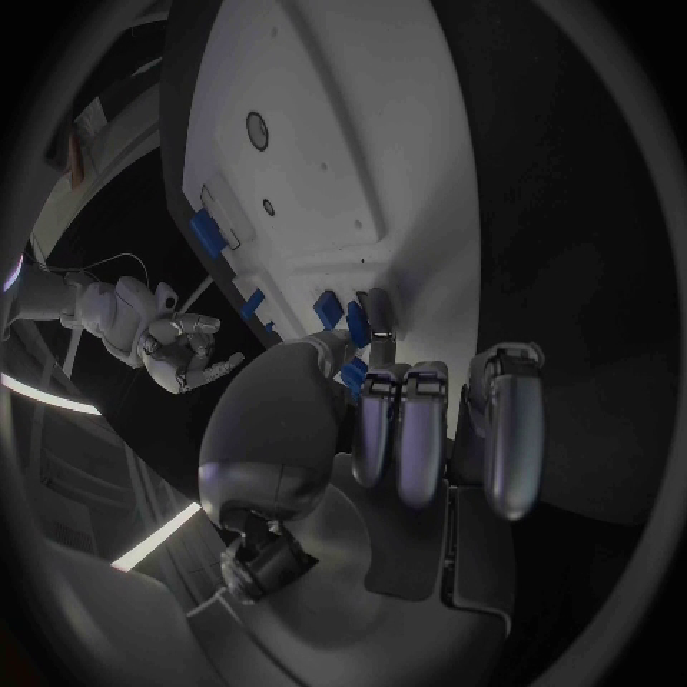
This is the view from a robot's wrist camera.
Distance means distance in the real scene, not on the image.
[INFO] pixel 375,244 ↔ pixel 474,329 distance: 7.4 cm
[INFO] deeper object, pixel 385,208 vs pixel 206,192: pixel 206,192
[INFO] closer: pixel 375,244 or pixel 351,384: pixel 375,244
